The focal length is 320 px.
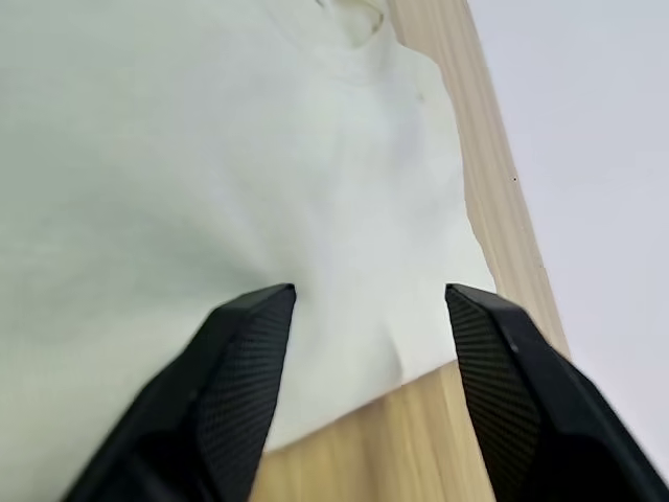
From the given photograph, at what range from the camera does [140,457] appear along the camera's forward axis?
0.170 feet

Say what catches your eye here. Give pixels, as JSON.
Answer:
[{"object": "T-shirt", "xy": [209, 187]}]

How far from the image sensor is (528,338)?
0.208 feet

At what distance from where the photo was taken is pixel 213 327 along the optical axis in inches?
2.55

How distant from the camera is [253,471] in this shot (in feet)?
0.238

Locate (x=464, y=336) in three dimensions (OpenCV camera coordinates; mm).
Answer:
(33, 17, 83)

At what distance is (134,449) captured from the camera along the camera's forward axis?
51 mm

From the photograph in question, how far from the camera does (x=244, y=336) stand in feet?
0.216

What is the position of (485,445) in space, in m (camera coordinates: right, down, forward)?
(0.034, 0.040, 0.073)

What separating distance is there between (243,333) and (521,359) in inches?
2.15

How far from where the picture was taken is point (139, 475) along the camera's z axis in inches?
2.02

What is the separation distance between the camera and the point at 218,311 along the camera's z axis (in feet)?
0.226
